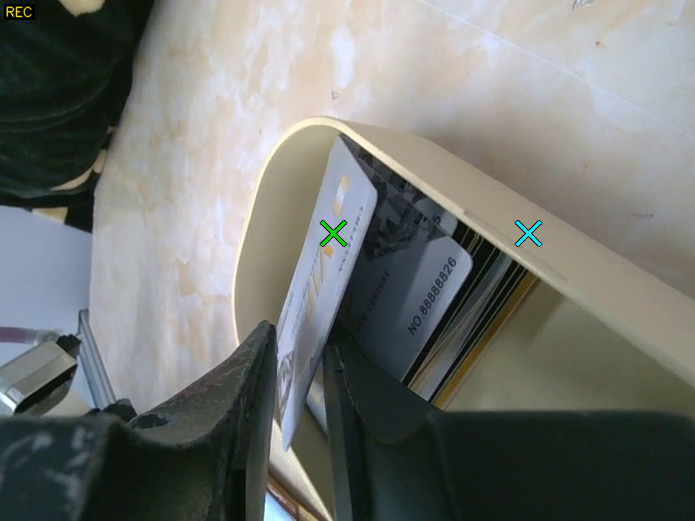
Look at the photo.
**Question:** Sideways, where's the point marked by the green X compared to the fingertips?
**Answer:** 0.9 centimetres right

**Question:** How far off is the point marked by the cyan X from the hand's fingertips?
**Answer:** 7.6 centimetres

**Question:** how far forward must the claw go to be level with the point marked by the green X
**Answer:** 0.8 centimetres

